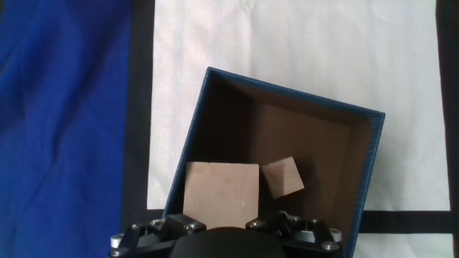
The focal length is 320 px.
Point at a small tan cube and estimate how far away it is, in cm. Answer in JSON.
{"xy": [281, 173], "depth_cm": 29.3}
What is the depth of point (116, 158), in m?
0.329
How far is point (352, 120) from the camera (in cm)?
29.7
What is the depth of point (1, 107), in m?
0.328
